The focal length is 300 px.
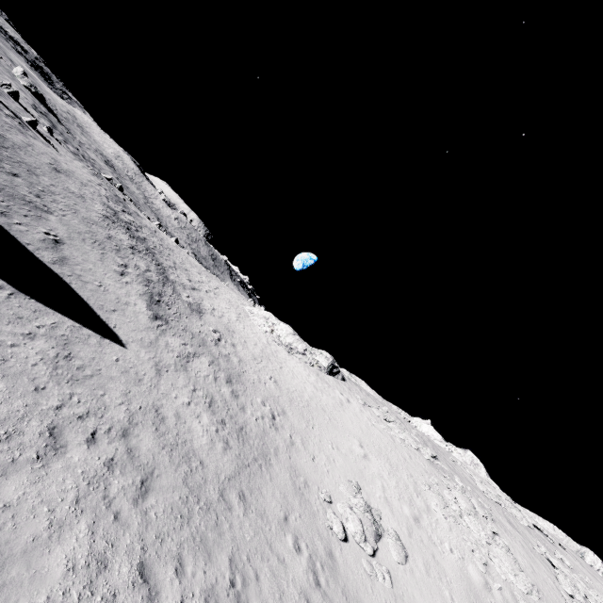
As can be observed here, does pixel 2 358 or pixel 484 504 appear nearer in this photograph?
pixel 2 358

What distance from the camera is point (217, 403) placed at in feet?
51.5

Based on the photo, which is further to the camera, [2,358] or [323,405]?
[323,405]

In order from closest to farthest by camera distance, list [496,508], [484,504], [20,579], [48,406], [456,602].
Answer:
[20,579], [48,406], [456,602], [484,504], [496,508]

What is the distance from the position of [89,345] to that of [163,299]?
9.87m

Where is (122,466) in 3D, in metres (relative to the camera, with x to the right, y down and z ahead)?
(-5.09, 4.71, 8.59)

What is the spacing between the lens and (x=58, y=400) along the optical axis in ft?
28.3

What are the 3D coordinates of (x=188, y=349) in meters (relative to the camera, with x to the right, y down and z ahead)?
(-6.79, 2.87, 18.17)

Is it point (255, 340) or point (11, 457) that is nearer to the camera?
point (11, 457)

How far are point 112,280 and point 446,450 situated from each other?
137ft

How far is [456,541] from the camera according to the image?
19344 millimetres

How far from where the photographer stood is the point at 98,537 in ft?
21.8

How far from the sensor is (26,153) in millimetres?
20281

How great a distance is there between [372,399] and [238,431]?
26.4 meters

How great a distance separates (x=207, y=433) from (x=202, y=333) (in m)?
9.97

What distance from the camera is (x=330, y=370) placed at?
119ft

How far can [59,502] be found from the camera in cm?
662

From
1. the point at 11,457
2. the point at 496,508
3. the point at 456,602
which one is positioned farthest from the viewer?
the point at 496,508

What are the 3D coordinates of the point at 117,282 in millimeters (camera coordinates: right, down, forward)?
(-10625, -1114, 17391)

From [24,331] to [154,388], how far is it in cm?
494

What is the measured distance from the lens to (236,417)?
52.1ft

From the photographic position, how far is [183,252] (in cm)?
4959

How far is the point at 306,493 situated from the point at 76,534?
35.0ft
